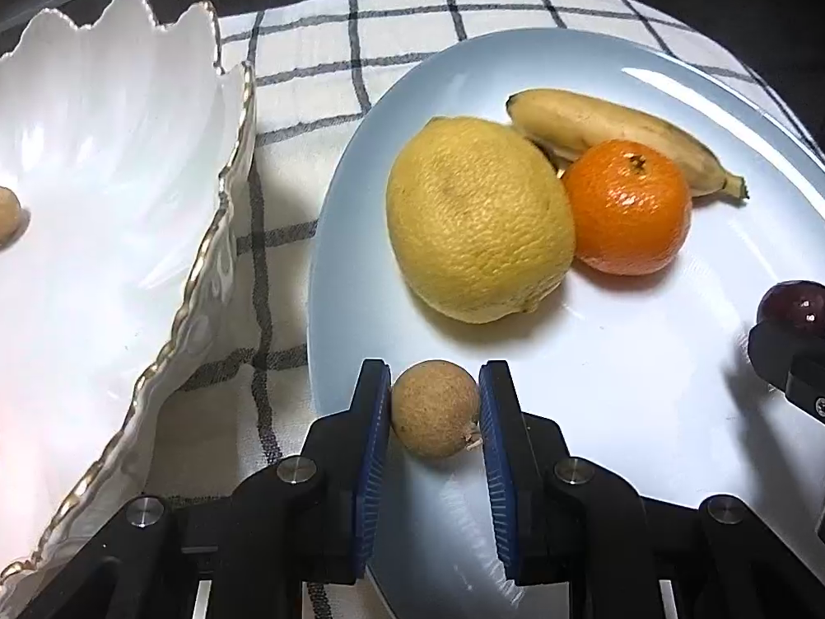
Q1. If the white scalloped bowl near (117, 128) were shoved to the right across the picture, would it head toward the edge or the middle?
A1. The middle.

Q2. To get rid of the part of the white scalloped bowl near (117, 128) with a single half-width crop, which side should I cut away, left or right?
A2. Left.

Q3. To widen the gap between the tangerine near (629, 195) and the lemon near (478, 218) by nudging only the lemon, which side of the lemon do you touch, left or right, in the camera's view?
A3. Right.

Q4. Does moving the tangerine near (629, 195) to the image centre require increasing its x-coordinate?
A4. No.

